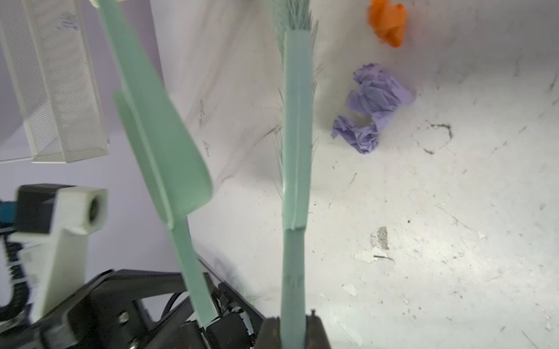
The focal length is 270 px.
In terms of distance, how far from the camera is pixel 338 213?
24.8 centimetres

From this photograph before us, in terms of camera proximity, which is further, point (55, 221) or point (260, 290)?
point (260, 290)

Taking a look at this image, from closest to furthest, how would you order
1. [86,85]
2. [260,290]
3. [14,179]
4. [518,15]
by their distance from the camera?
[518,15]
[260,290]
[86,85]
[14,179]

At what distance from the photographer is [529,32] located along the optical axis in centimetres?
12.5

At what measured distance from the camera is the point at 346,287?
258 millimetres

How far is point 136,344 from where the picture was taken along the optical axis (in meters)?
0.203

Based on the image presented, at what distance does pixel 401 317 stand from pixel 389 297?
0.64 inches

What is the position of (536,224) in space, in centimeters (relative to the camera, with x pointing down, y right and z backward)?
(2.5, 13.5, -13.6)

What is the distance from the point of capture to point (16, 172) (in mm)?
497

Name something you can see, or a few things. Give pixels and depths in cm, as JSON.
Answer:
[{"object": "crumpled orange paper scrap", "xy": [387, 20], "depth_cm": 17.0}, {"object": "crumpled lilac paper scrap", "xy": [376, 106], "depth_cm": 19.2}]

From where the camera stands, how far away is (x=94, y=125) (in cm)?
45.0

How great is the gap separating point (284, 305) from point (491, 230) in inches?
5.50

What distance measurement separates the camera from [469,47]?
0.476 ft

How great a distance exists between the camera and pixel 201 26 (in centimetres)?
39.4

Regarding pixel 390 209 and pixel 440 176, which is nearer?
pixel 440 176

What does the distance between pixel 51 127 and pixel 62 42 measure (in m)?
0.162

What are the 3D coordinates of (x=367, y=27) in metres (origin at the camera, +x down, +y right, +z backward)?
(-0.099, 0.063, -0.191)

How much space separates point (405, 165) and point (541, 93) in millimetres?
79
